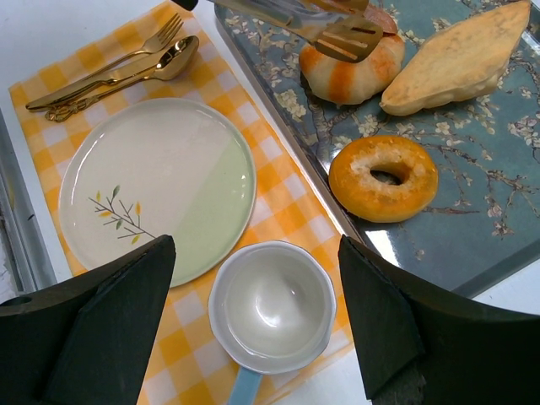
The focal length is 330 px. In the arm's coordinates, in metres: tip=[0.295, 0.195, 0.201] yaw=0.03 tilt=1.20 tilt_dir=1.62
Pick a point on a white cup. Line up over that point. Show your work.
White cup: at (272, 299)
Going straight down, the gripper lands at: (269, 268)
Error right in the picture: about 0.001 m
Error up in the picture: about -0.019 m
Picture right, in the arm's axes = (cos(yaw), sin(yaw)) = (cos(0.03), sin(0.03)) = (1.000, 0.030)
Picture up, in the arm's axes = (-sin(yaw), cos(yaw)) = (-0.030, 1.000)
Move = error right * picture right + error up * picture up = 0.001 * (1.000, 0.030) + (-0.019) * (-0.030, 1.000) = (0.002, -0.019) m
Goal = tip + move = (0.295, 0.195) + (0.002, -0.019) = (0.297, 0.176) m
Distance to move = sqrt(0.002^2 + (-0.019)^2) = 0.019 m
Lined up to begin with (within 0.02 m)? 0.019 < 0.02, so yes
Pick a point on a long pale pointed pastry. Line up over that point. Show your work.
Long pale pointed pastry: at (460, 63)
Going straight down, the gripper lands at: (269, 268)
Error right in the picture: about 0.177 m
Error up in the picture: about 0.195 m
Picture right, in the arm's axes = (cos(yaw), sin(yaw)) = (cos(0.03), sin(0.03)) = (1.000, 0.030)
Picture up, in the arm's axes = (-sin(yaw), cos(yaw)) = (-0.030, 1.000)
Move = error right * picture right + error up * picture up = 0.177 * (1.000, 0.030) + 0.195 * (-0.030, 1.000) = (0.171, 0.200) m
Goal = tip + move = (0.295, 0.195) + (0.171, 0.200) = (0.466, 0.395) m
Distance to move = sqrt(0.171^2 + 0.200^2) = 0.263 m
Lined up to begin with (within 0.02 m)? 0.263 >= 0.02, so no
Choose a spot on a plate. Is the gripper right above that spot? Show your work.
Plate: at (164, 168)
Going straight down, the gripper lands at: (269, 268)
Error right in the picture: about -0.119 m
Error up in the picture: about 0.119 m
Picture right, in the arm's axes = (cos(yaw), sin(yaw)) = (cos(0.03), sin(0.03)) = (1.000, 0.030)
Picture up, in the arm's axes = (-sin(yaw), cos(yaw)) = (-0.030, 1.000)
Move = error right * picture right + error up * picture up = -0.119 * (1.000, 0.030) + 0.119 * (-0.030, 1.000) = (-0.123, 0.115) m
Goal = tip + move = (0.295, 0.195) + (-0.123, 0.115) = (0.172, 0.310) m
Distance to move = sqrt((-0.123)^2 + 0.115^2) = 0.168 m
Lined up (within 0.02 m)? 0.168 >= 0.02, so no
